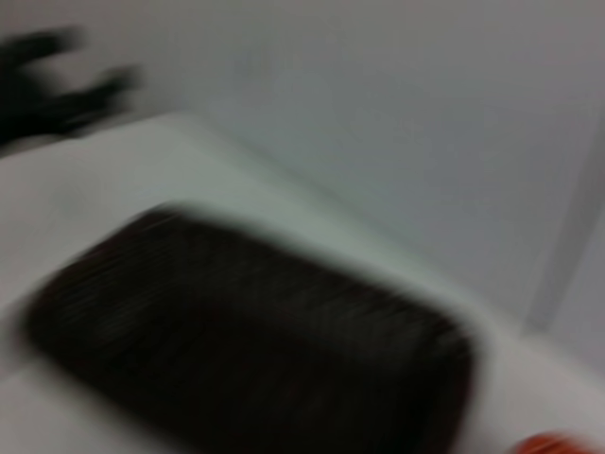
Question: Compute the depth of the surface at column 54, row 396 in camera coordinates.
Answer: 47.0 cm

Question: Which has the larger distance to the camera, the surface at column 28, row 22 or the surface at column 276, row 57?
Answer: the surface at column 28, row 22

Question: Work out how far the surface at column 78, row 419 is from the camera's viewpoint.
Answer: 45.4 cm

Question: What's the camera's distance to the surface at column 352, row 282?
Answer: 51.6 cm

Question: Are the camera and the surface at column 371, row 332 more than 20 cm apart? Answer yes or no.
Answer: yes

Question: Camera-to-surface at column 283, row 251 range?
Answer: 53.4 cm

